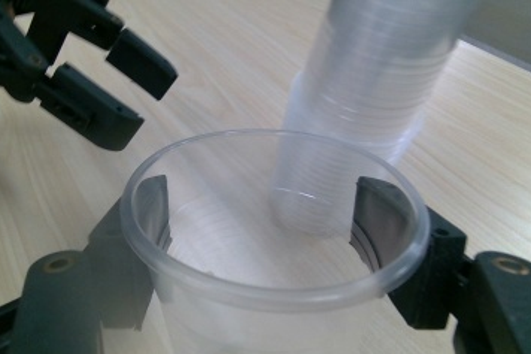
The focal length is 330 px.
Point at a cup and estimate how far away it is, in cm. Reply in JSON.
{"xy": [272, 306], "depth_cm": 6.1}
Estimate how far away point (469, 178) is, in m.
0.269
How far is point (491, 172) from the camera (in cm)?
27.5
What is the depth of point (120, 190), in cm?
24.0
